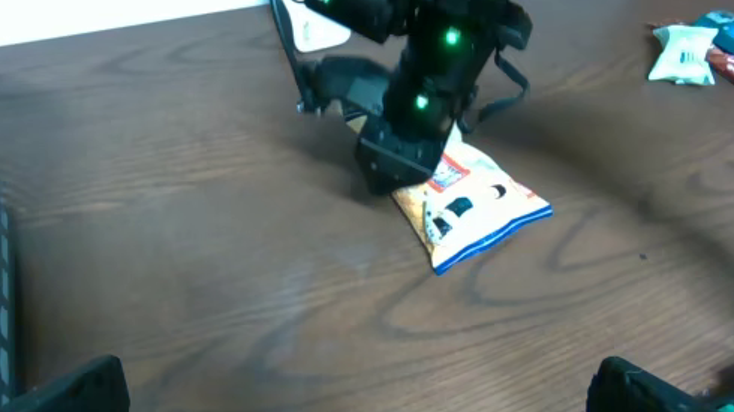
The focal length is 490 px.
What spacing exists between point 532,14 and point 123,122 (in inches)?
25.43

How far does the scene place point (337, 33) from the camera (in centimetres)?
68.1

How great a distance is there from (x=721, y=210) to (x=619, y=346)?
0.242 meters

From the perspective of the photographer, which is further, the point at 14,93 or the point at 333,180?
the point at 14,93

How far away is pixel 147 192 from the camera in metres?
0.503

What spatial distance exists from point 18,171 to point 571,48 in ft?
2.469

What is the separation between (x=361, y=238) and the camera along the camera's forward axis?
1.610 ft

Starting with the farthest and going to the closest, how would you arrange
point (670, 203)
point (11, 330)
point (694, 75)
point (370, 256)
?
1. point (694, 75)
2. point (670, 203)
3. point (370, 256)
4. point (11, 330)

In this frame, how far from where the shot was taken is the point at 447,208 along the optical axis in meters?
0.490

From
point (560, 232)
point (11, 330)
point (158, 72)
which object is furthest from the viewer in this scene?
point (158, 72)

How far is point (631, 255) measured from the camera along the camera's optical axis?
0.505m

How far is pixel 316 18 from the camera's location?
0.651 meters

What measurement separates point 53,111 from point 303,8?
0.335 m

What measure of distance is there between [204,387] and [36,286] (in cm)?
18.6

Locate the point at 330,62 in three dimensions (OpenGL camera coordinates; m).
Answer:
(-0.030, 0.118, -0.400)

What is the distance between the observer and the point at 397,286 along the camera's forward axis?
0.459 m

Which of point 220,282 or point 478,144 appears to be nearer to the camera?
point 220,282

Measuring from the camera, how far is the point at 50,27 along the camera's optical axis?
2.163 ft

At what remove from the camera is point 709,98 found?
0.694 metres

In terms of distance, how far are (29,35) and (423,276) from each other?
2.062 ft

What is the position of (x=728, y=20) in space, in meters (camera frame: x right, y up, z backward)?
(0.588, 0.302, -0.800)

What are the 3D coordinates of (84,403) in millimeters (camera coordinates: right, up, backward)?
(-51, -36, -86)

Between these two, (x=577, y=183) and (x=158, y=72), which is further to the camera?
(x=158, y=72)
